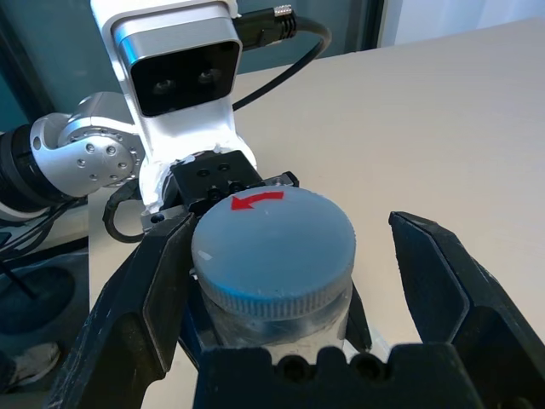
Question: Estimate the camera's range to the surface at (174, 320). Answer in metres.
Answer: Approximately 0.098 m.

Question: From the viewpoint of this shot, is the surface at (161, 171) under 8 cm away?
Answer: No

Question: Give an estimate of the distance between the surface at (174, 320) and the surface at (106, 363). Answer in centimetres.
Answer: Approximately 2.7 cm.

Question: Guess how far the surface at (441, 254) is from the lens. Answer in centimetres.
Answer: About 9.2 cm from the camera.

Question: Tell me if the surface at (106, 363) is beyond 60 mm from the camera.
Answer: Yes

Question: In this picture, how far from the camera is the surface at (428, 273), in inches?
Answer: The surface at (428, 273) sits about 3.8 in away.

